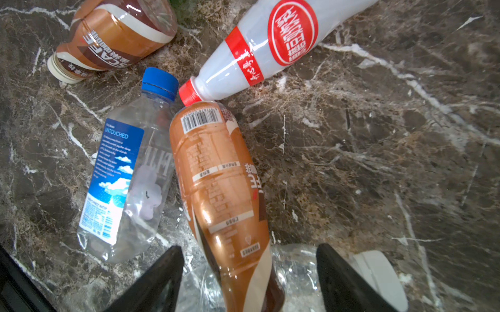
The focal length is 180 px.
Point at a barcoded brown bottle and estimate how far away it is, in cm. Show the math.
Pixel: (219, 175)
Opposite edges: (187, 217), (264, 200)
Apparent span = √((264 - 187)² + (217 - 200)²) = 79 px
Physical span ≈ 5.2 cm
Depth = focal length × physical span / apparent span = 180 × 5.2 / 79 = 11.8 cm
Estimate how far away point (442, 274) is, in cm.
13.1
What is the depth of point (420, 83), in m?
0.14
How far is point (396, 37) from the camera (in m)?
0.15
